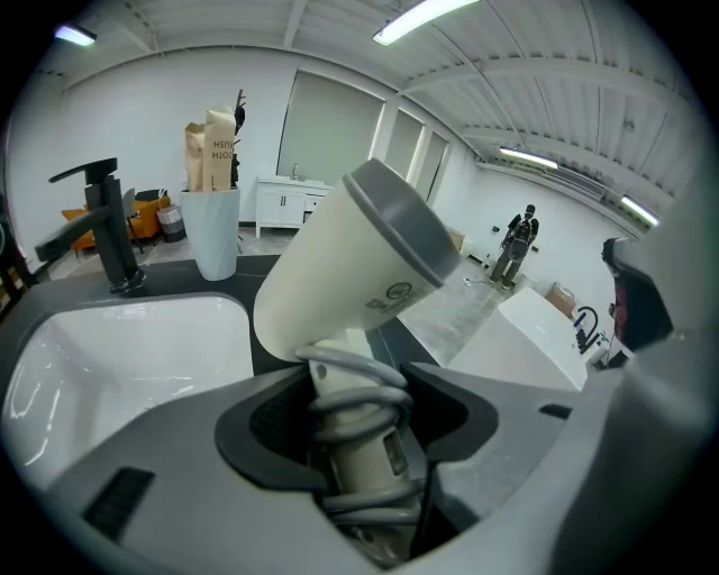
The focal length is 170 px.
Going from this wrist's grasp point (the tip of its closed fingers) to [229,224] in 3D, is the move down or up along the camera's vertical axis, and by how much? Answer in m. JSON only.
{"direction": "up", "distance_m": 0.135}

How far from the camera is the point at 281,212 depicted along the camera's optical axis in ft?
6.696

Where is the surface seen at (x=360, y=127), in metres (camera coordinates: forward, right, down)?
(2.260, 0.022, -2.675)

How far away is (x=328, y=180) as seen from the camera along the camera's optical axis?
260.6cm

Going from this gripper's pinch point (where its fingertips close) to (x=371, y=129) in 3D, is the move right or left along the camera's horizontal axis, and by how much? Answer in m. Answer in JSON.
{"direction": "right", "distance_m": 0.213}

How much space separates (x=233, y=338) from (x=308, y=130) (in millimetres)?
3069

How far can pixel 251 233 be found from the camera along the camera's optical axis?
2128 millimetres

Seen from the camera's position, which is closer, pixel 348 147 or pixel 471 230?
pixel 348 147

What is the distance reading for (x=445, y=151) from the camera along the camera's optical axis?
3112 mm

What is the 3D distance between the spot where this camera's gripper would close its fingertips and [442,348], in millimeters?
1401

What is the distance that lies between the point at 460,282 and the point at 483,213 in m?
2.999

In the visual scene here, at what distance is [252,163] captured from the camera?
1.846 meters

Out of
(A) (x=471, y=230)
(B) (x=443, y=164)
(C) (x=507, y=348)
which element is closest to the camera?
(C) (x=507, y=348)

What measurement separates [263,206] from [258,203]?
6.4cm

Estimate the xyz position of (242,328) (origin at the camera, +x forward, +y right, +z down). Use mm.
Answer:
(158, -126, 48)

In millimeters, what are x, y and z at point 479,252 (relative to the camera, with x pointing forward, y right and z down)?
(4151, 3399, -917)

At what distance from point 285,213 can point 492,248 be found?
16.235 feet

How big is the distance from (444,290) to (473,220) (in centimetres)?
352.2

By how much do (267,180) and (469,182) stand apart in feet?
16.348

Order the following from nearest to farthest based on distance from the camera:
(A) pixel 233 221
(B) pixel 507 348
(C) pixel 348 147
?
(A) pixel 233 221, (B) pixel 507 348, (C) pixel 348 147

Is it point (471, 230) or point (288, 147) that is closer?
point (288, 147)

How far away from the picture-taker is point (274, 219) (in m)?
2.057

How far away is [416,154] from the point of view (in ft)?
9.659

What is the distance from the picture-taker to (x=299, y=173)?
91.07 inches

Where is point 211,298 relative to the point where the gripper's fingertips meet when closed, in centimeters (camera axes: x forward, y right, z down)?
(6.2, -19.1, -3.6)

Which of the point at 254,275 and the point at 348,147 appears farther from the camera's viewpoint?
the point at 348,147

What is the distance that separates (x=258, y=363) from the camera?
0.432 feet
